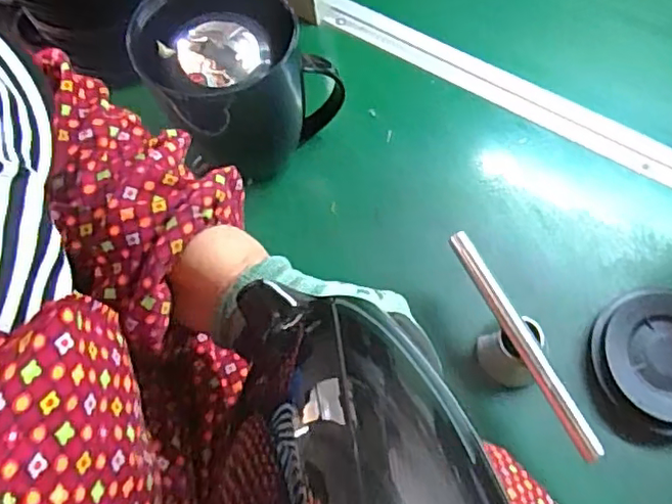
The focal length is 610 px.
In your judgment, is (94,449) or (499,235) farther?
(499,235)

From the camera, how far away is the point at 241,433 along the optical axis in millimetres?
341

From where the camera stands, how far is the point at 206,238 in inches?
14.42

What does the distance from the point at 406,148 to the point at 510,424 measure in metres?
0.29

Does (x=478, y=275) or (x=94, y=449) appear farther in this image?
(x=478, y=275)

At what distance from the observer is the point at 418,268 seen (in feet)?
1.90

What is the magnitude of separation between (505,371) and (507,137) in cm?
24.3

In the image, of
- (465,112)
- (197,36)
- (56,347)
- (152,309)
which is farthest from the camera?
(465,112)

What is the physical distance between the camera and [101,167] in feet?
1.21

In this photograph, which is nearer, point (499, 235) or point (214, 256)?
point (214, 256)

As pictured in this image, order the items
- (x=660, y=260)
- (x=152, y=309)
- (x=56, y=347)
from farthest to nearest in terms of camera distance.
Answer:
(x=660, y=260), (x=152, y=309), (x=56, y=347)

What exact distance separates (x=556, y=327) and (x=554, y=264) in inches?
2.39

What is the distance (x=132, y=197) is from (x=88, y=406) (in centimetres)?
12.4

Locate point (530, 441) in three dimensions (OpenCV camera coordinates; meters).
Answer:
(0.168, 0.158, 0.523)

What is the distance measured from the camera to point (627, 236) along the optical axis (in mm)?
570

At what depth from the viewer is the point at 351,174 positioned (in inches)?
24.75

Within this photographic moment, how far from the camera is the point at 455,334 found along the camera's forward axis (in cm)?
55.8

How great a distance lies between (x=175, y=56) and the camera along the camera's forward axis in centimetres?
49.6

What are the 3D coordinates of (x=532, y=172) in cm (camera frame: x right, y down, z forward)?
(20.4, -8.3, 60.3)

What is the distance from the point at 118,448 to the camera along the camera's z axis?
296 mm

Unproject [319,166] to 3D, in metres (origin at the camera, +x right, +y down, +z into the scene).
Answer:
(-0.015, -0.093, 0.639)

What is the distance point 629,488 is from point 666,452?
0.04m

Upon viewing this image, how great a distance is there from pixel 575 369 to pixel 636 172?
221 mm
